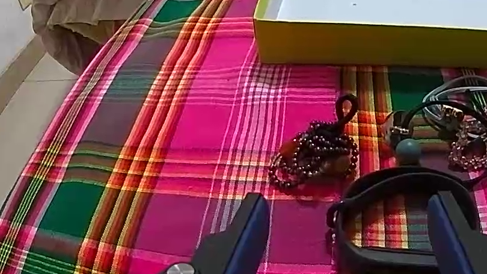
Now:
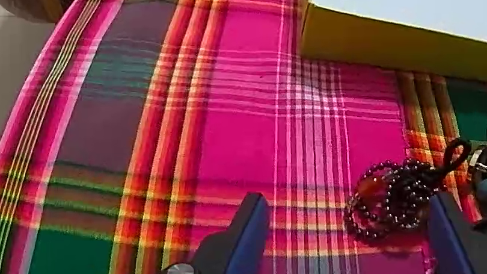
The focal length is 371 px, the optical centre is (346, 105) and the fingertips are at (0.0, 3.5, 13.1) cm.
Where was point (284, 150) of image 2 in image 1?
[233, 127]
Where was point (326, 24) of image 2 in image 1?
[271, 33]
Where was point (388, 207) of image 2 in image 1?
[298, 161]
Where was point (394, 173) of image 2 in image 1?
[305, 134]
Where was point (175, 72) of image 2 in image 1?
[168, 82]
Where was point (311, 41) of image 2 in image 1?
[264, 49]
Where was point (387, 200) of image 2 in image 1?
[297, 155]
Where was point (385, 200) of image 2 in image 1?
[296, 155]
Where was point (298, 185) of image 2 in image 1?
[238, 150]
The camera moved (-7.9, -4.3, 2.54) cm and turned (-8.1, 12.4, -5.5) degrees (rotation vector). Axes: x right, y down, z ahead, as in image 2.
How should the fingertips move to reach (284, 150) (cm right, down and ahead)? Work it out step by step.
Same point in image 1: (233, 127)
Lens distortion: small
With the camera's turn undone = (233, 127) rotated by (8.1, -12.4, 5.5) degrees = (138, 58)
Shift in x = 138 - 284 = -146 px
Pixels from centre = 138 - 346 = -208 px
Depth = (focal length * move right - pixels from centre * move ahead) / shift = (371 * (-7.9) - (-208) * 2.54) / (-146) = (-2930.9 - (-528.32)) / (-146) = -2402.58 / (-146) = 16.5 cm
Right of the camera = (x - centre x) * depth / focal length = (284 - 346) * 16.5 / 371 = -2.8 cm
Down from the camera = (y - centre y) * depth / focal length = (150 - 105) * 16.5 / 371 = 2.0 cm
From the fingertips = (right, down, depth) - fingertips = (-2.8, 2.0, 16.5) - (0.0, 3.5, 13.1) = (-2.8, -1.5, 3.4) cm
Between the fingers? no
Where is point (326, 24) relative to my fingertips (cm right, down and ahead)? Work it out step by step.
Same point in image 1: (271, 33)
Lens distortion: small
With the camera's turn undone = (271, 33) rotated by (8.1, -12.4, 5.5) degrees = (188, -43)
Shift in x = 188 - 326 = -138 px
Pixels from centre = 188 - 346 = -158 px
Depth = (focal length * move right - pixels from centre * move ahead) / shift = (371 * (-7.9) - (-158) * 2.54) / (-138) = (-2930.9 - (-401.32)) / (-138) = -2529.58 / (-138) = 18.3 cm
Right of the camera = (x - centre x) * depth / focal length = (326 - 346) * 18.3 / 371 = -1.0 cm
Down from the camera = (y - centre y) * depth / focal length = (24 - 105) * 18.3 / 371 = -4.0 cm
From the fingertips = (right, down, depth) - fingertips = (-1.0, -4.0, 18.3) - (0.0, 3.5, 13.1) = (-1.0, -7.5, 5.2) cm
Between the fingers? no
